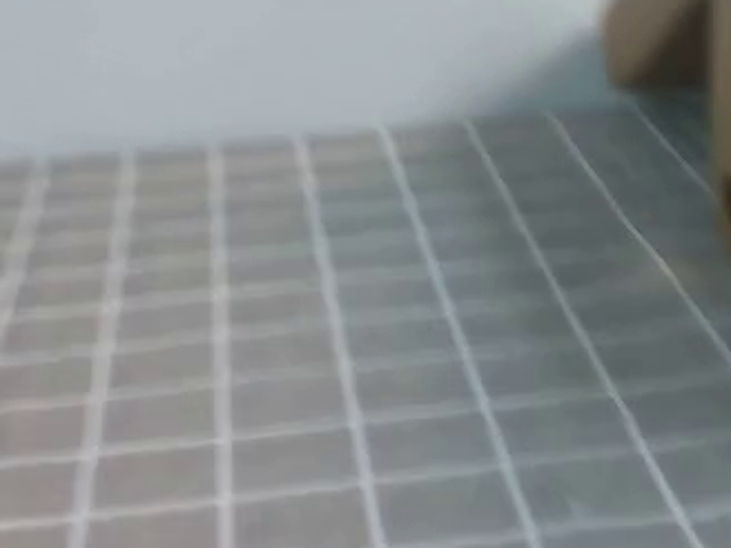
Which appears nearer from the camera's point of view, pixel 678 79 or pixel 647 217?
pixel 647 217

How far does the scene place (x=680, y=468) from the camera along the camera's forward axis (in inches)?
17.67

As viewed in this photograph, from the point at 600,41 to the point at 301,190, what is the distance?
0.659ft

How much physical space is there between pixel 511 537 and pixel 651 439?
0.240 feet

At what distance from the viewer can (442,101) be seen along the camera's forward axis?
2.552ft

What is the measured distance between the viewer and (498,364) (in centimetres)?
52.0

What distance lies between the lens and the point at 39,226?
26.89 inches

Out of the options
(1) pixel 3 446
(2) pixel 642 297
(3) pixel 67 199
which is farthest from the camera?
(3) pixel 67 199

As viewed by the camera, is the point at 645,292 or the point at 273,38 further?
the point at 273,38

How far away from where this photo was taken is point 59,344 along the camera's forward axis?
0.56 m

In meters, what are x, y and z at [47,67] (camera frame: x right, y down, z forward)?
(-0.174, -0.113, 0.743)

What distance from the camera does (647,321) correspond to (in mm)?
543

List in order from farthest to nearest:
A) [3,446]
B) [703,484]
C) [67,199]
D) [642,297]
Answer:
[67,199] → [642,297] → [3,446] → [703,484]

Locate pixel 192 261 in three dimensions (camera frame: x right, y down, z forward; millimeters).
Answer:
(-80, -6, 630)

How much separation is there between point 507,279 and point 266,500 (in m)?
0.18

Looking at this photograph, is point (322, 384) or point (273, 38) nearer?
point (322, 384)

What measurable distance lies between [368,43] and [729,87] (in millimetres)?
255

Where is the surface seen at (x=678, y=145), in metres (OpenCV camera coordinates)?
(0.167, -0.068, 0.717)

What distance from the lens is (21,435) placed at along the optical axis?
0.50m

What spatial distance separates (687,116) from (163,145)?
297 mm

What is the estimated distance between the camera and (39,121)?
75.7 centimetres

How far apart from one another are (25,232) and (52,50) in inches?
4.71

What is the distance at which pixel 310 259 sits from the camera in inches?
24.51
